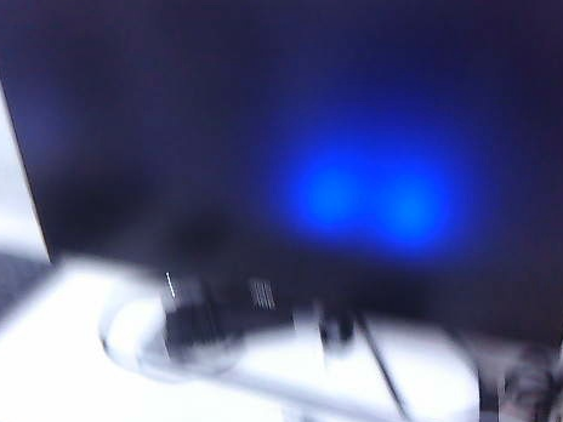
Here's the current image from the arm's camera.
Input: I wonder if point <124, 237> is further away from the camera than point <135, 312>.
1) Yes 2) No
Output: 2)
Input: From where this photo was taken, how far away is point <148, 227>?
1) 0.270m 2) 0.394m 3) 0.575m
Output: 3)
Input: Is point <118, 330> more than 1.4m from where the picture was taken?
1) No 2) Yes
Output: 1)
